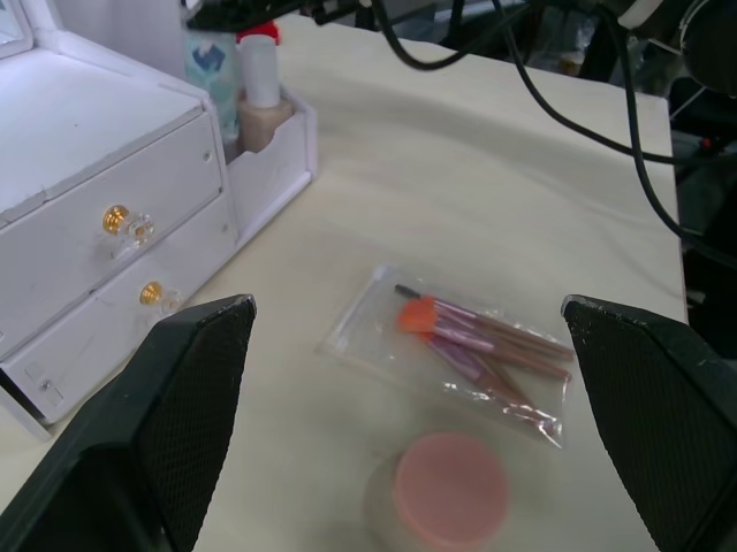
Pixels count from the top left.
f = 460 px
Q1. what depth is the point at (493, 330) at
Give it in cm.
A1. About 30.5 centimeters.

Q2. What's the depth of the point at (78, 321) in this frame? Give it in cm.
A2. Roughly 21.7 centimeters.

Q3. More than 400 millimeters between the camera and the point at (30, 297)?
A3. No.

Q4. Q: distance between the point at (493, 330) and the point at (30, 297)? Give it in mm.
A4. Roughly 258 millimeters.

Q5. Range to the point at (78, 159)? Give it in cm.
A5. It's roughly 20.2 centimeters from the lens.

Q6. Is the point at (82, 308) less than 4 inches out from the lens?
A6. No.

